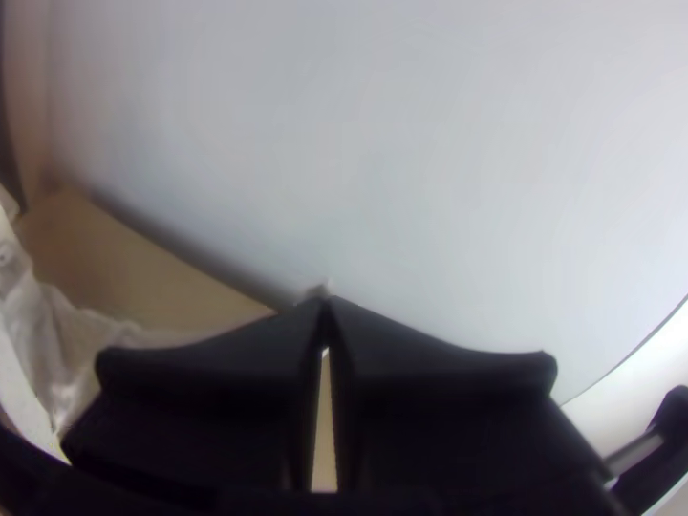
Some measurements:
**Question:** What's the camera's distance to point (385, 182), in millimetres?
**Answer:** Roughly 511mm.

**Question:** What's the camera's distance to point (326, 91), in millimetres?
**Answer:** Roughly 446mm.

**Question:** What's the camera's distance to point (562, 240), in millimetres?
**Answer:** Roughly 483mm.

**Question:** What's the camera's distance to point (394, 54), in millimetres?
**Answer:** Roughly 389mm.

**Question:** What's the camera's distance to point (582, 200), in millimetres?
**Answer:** Roughly 431mm.

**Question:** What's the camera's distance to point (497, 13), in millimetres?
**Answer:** Roughly 313mm.

